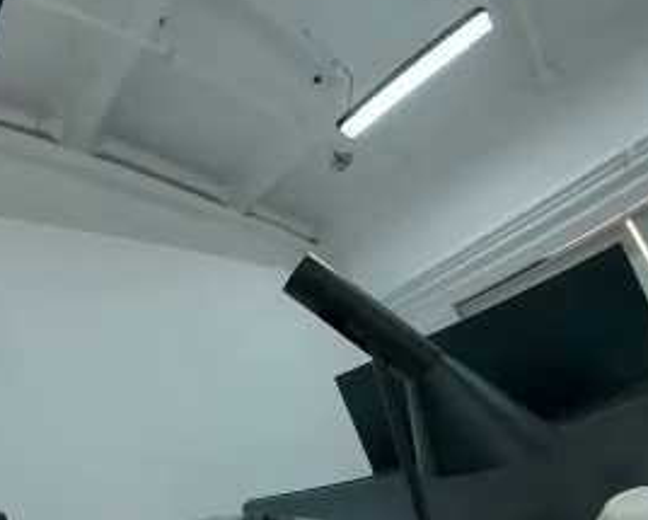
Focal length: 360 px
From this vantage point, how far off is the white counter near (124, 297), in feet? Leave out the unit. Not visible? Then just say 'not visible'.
not visible
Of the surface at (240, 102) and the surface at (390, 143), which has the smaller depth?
surface at (240, 102)
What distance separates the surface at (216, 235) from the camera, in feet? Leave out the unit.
9.8
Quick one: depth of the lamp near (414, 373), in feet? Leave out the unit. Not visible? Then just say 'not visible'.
1.1
